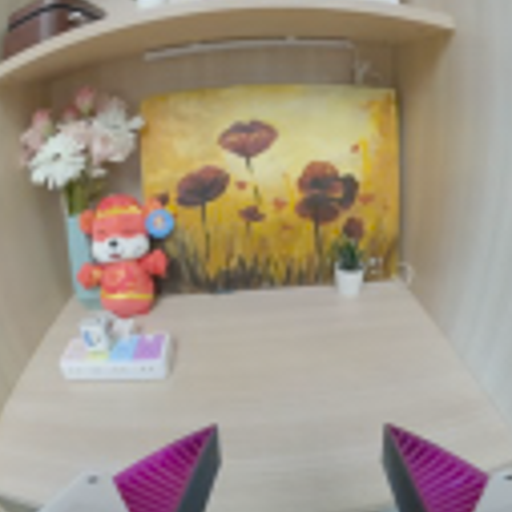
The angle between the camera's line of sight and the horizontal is 24°.
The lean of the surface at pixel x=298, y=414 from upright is 90°.
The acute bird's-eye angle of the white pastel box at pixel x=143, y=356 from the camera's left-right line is 2°.
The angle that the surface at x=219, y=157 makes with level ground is 79°.
